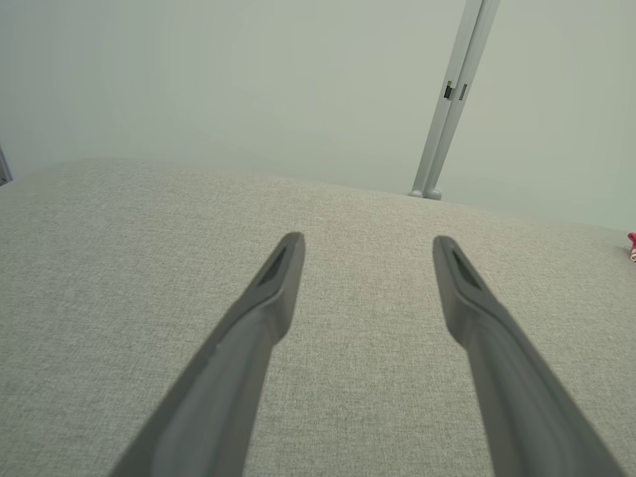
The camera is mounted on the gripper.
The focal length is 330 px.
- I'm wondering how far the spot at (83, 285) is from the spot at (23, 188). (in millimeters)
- 203mm
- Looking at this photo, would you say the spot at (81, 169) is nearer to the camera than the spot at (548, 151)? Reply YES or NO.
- YES
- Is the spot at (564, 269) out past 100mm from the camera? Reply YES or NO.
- YES
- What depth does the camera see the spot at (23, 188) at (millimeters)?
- 372mm
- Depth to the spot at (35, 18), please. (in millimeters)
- 600mm
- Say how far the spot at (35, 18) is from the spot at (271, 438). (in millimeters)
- 815mm
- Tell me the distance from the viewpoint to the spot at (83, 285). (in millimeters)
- 258mm
